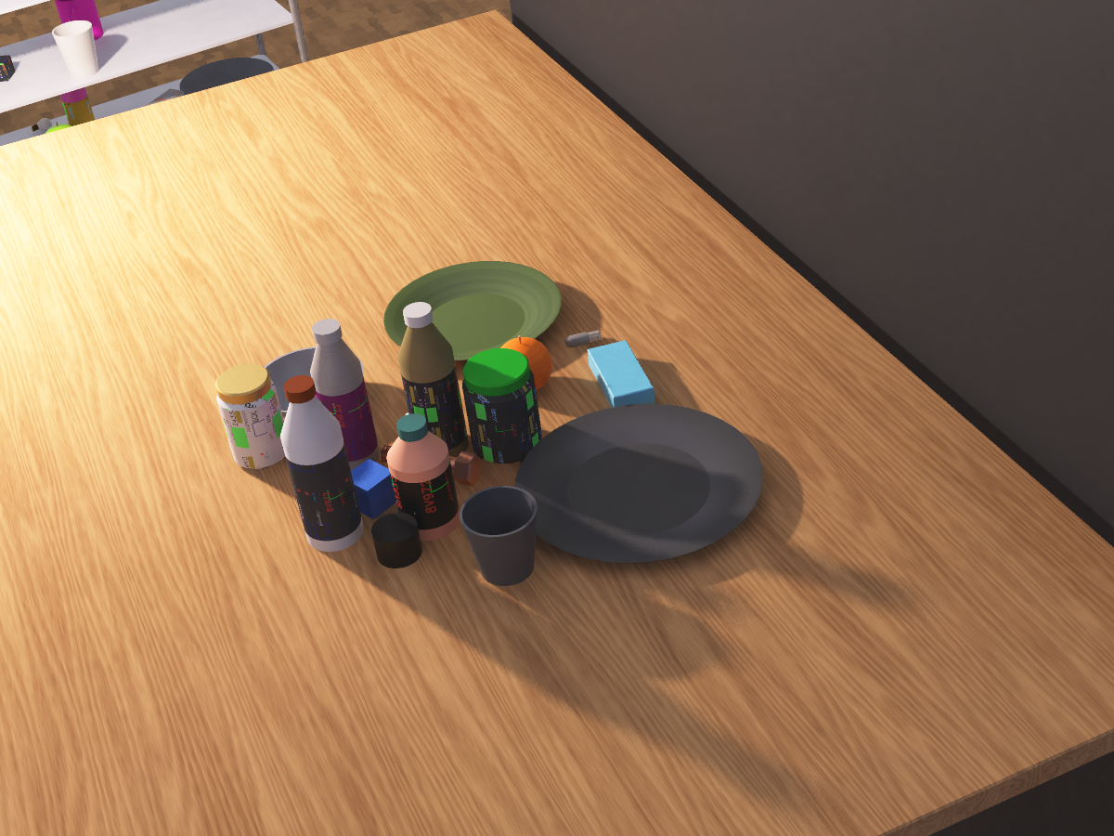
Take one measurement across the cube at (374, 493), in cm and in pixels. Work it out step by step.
Real size ≈ 5.9 cm
Opposite edges: (367, 460), (379, 513)
Size in pixels = √((379 − 367)² + (513 − 460)²) = 54 px
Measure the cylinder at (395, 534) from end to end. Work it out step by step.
Real size ≈ 5.6 cm
Opposite edges: (391, 514), (402, 566)
Size in pixels = √((402 − 391)² + (566 − 514)²) = 53 px
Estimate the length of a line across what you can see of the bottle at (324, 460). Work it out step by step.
Real size ≈ 5.9 cm
Opposite edges: (289, 470), (346, 455)
Size in pixels = √((346 − 289)² + (470 − 455)²) = 59 px
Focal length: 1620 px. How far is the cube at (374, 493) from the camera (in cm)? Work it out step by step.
Distance = focal length × real size / size in pixels = 1620 × 5.9 / 54 = 177.0 cm
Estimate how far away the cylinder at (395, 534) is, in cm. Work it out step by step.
Distance = focal length × real size / size in pixels = 1620 × 5.6 / 53 = 171.2 cm
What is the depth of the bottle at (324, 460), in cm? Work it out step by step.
Distance = focal length × real size / size in pixels = 1620 × 5.9 / 59 = 162.0 cm
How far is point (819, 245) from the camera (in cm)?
201.6
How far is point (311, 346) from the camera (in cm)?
200.6
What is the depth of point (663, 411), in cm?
180.0
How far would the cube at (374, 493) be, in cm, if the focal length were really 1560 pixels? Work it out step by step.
Distance = focal length × real size / size in pixels = 1560 × 5.9 / 54 = 170.4 cm
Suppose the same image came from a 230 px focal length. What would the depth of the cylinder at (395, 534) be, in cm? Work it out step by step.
Distance = focal length × real size / size in pixels = 230 × 5.6 / 53 = 24.3 cm
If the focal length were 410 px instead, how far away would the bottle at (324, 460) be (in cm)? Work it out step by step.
Distance = focal length × real size / size in pixels = 410 × 5.9 / 59 = 41.0 cm
